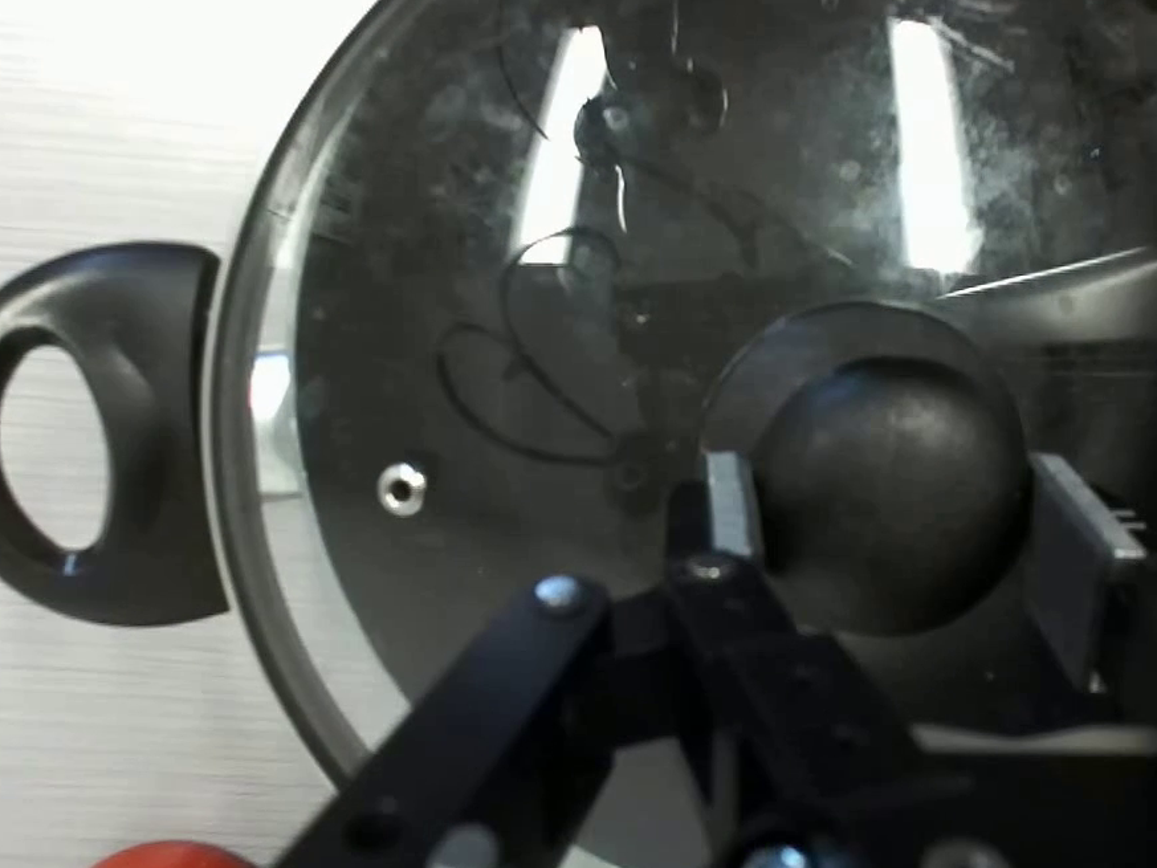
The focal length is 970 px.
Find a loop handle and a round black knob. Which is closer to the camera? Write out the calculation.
Loop handle: pixel (161, 426), depth: about 20.4 cm
Round black knob: pixel (893, 514), depth: about 15.4 cm
Depths: 15.4 < 20.4
Closer: round black knob
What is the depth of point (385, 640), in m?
0.206
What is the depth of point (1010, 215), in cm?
19.7
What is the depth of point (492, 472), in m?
0.200
